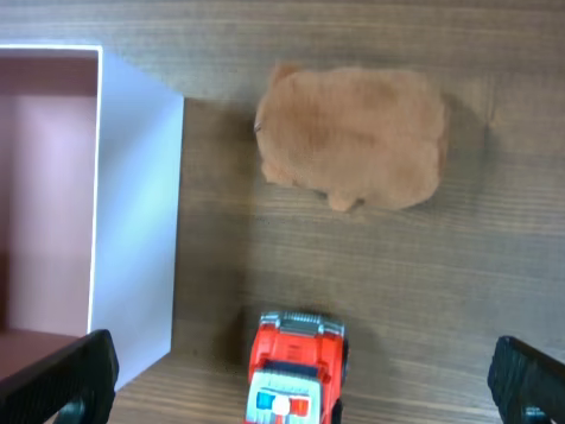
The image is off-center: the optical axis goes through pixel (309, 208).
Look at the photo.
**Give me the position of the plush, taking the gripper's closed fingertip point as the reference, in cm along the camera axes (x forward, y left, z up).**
(8.7, -2.0, 7.6)

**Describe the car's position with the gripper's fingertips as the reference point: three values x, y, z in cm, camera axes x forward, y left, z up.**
(12.8, 0.6, -5.2)

